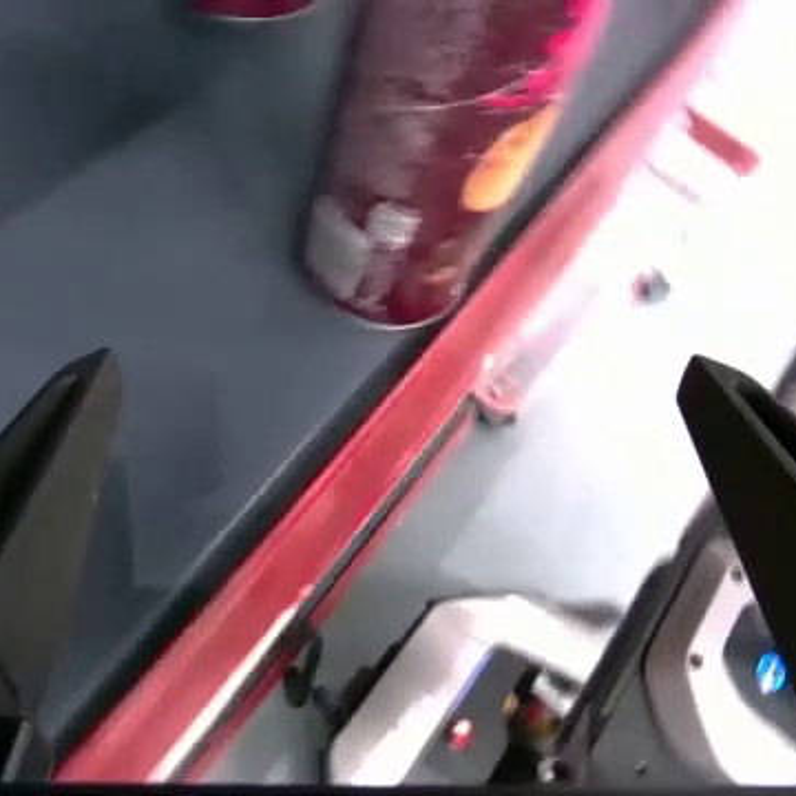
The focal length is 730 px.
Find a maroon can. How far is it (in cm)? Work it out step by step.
Location: (430, 155)
Endpoints: (336, 115), (529, 173)
Size in pixels = √((529 - 336)² + (173 - 115)²) = 202 px
True size ≈ 6.0 cm
Depth = focal length · true size / size in pixels = 730 · 6.0 / 202 = 21.7 cm
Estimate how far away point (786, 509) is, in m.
0.099
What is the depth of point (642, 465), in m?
1.348
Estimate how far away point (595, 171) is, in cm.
33.7
